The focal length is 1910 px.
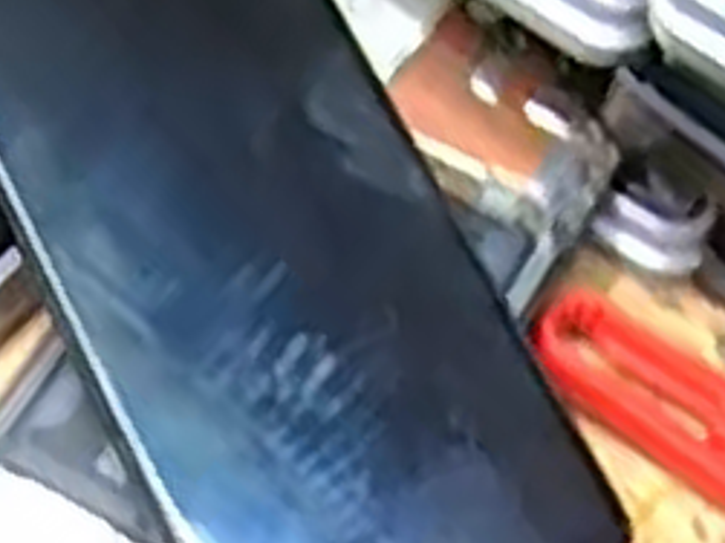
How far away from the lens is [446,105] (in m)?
0.36

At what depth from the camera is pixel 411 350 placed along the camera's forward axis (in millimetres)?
327

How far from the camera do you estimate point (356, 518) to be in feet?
1.02

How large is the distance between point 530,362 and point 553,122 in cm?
5.3

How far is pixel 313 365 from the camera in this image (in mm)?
322

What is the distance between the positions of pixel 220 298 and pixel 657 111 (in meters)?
0.08

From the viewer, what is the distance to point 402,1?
368 millimetres

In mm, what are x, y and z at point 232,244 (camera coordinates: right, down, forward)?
(-22, -5, 327)

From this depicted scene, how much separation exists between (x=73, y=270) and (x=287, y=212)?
39 mm

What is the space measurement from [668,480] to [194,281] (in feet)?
0.30

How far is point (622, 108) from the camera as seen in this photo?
0.34 metres

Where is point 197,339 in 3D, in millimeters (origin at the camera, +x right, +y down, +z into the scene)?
(-28, 11, 318)

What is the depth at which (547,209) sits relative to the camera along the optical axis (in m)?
0.35

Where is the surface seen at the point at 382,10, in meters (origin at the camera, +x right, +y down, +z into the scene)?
(0.004, -0.050, 0.365)

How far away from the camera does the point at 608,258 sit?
1.192 ft

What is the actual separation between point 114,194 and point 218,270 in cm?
2.2

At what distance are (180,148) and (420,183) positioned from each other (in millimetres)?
43

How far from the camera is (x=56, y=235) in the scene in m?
0.32
